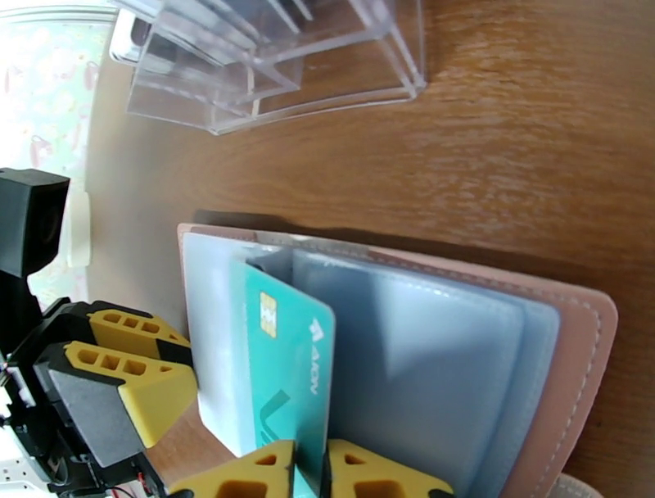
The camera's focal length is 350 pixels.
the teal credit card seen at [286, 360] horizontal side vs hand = Left
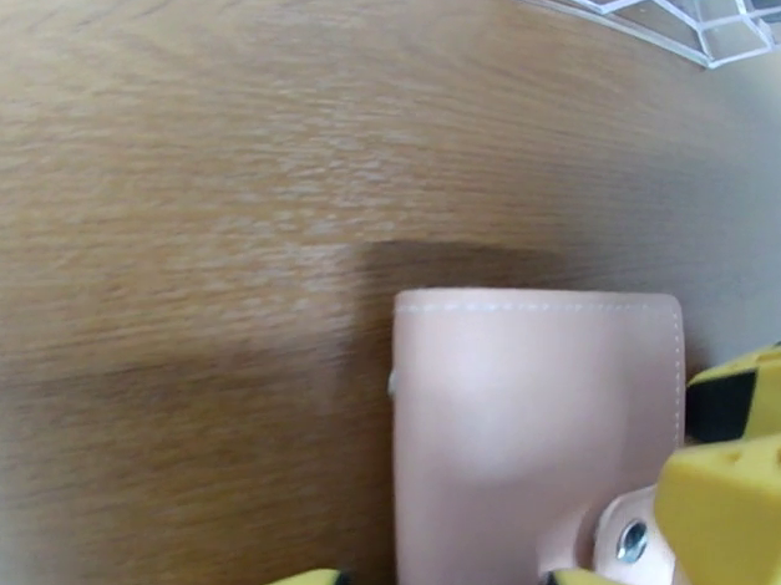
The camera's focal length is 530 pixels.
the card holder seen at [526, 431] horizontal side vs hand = Right
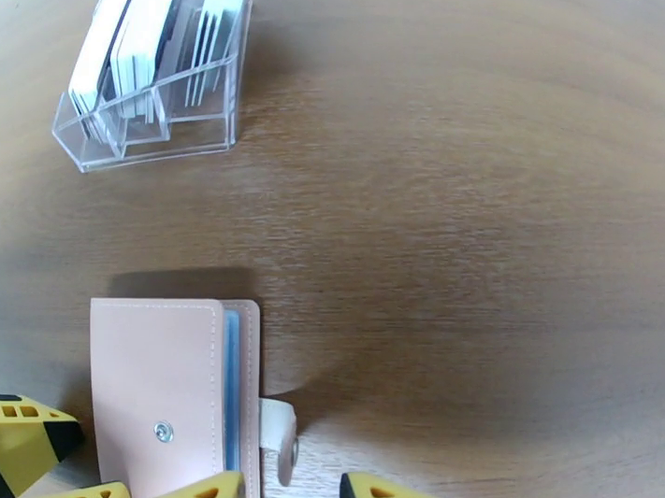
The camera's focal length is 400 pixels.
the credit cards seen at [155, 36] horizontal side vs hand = Left
